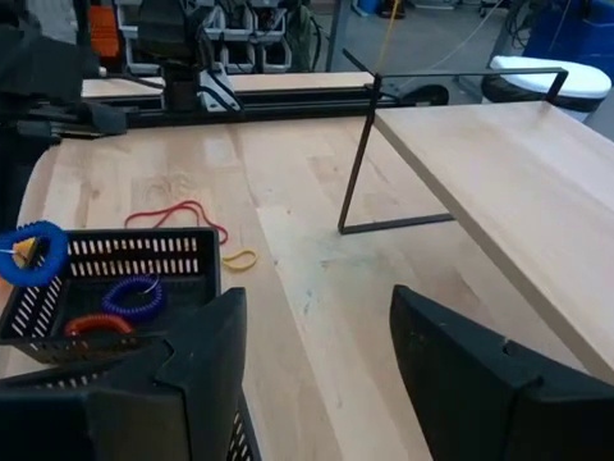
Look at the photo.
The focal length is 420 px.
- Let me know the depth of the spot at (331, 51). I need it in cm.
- ~255.1 cm
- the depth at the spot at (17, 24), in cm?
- ~24.1 cm
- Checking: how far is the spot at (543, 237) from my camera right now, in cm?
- ~26.7 cm
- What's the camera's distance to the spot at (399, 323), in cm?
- ~10.0 cm
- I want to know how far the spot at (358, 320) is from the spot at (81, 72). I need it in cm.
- ~29.3 cm
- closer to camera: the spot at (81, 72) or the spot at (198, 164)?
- the spot at (81, 72)
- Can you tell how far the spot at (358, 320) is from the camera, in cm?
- ~38.4 cm
